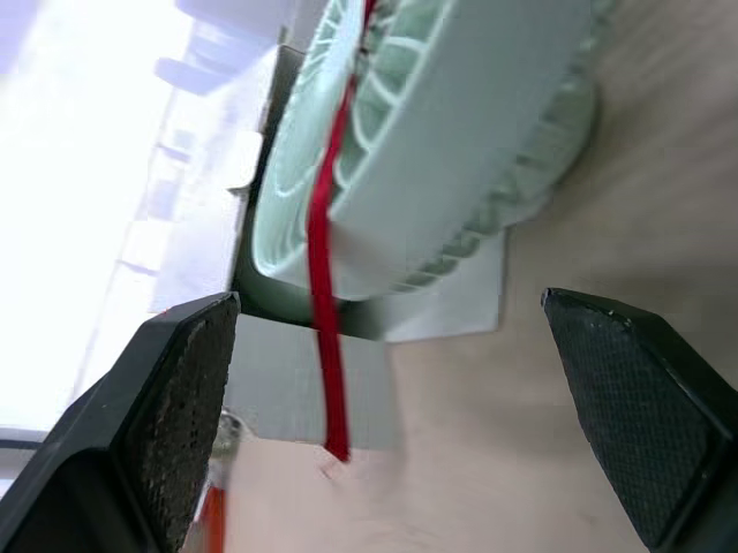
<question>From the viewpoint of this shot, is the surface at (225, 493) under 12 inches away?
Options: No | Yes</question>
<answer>No</answer>
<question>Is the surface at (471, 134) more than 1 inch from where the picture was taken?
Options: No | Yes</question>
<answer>Yes</answer>
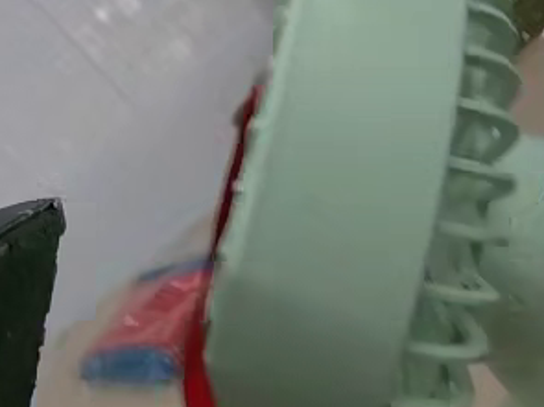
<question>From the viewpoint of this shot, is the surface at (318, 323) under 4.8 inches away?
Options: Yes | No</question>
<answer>Yes</answer>
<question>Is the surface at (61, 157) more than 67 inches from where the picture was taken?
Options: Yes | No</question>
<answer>No</answer>
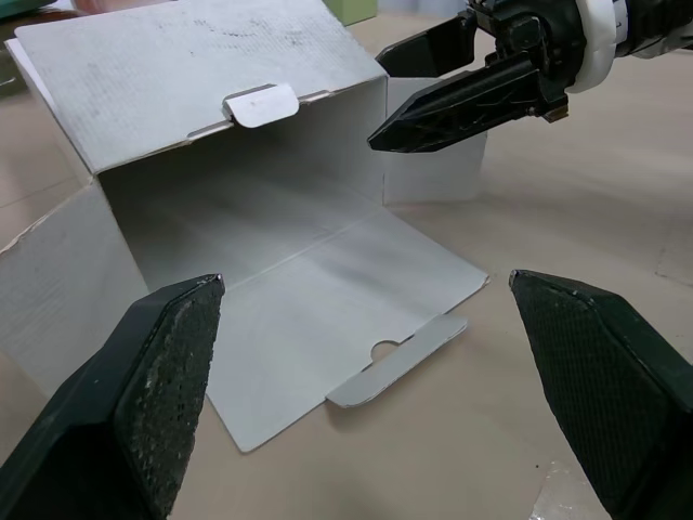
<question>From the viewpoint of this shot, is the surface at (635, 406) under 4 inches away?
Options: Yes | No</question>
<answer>Yes</answer>
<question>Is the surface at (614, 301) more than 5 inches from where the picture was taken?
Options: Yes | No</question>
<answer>No</answer>
